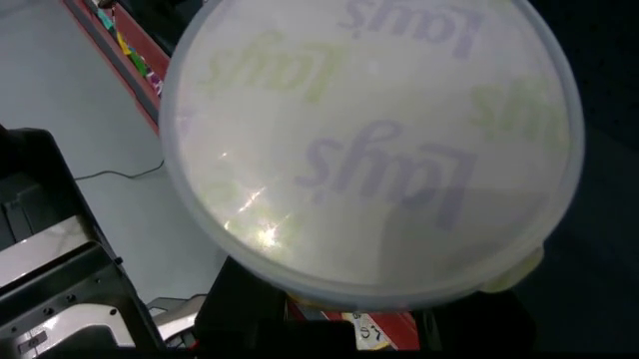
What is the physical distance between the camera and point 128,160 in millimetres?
1416

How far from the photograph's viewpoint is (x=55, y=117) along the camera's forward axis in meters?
1.503

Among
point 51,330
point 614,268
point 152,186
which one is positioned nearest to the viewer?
point 614,268

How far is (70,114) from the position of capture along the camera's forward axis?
4.943 ft

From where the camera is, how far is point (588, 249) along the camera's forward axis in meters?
0.276

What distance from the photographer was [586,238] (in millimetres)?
281

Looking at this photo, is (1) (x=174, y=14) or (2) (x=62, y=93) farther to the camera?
(2) (x=62, y=93)

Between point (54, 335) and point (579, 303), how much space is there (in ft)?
1.684

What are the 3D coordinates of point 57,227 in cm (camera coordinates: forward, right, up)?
(42.2, -33.4, -6.1)

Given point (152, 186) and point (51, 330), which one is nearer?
point (51, 330)

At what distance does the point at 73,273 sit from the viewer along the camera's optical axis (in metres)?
0.395

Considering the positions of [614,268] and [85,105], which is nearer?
[614,268]

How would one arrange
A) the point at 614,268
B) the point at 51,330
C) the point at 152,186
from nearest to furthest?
1. the point at 614,268
2. the point at 51,330
3. the point at 152,186

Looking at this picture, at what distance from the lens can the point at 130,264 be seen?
4.115 ft

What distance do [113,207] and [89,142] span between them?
339 mm

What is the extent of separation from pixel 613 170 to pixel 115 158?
160.7cm

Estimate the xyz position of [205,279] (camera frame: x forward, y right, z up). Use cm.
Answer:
(120.9, -41.2, -36.7)

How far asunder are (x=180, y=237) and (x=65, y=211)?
2.956 ft

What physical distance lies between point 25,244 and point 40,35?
6.165 feet

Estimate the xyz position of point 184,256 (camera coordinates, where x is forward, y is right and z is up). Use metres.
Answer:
(1.255, -0.508, -0.293)

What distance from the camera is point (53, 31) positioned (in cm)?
171.0

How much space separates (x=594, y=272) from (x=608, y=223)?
53mm

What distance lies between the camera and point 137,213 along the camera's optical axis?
4.437 feet
